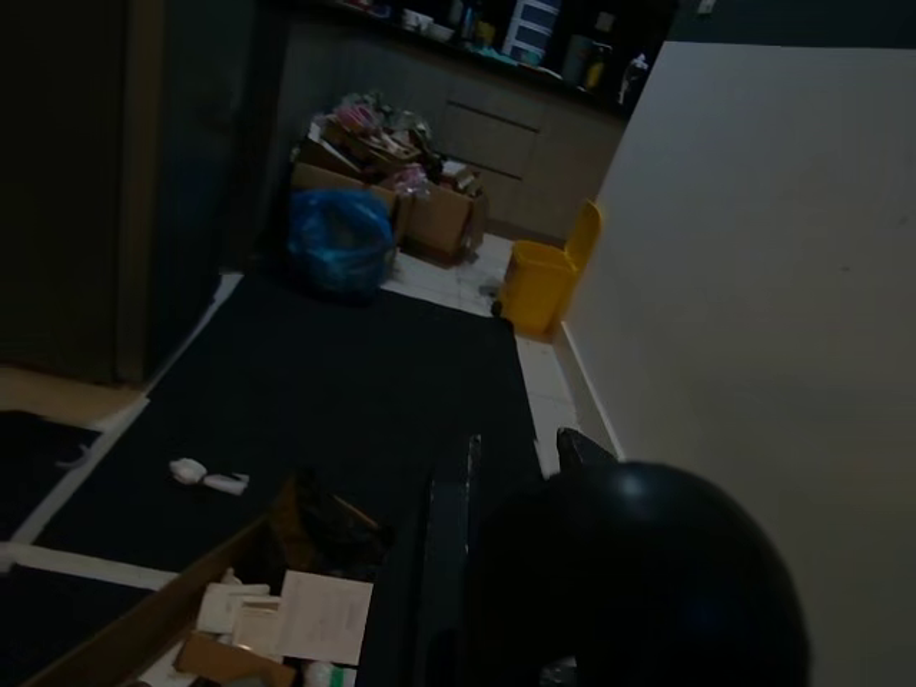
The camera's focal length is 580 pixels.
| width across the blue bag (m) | 0.30 |
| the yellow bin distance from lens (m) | 1.86 |
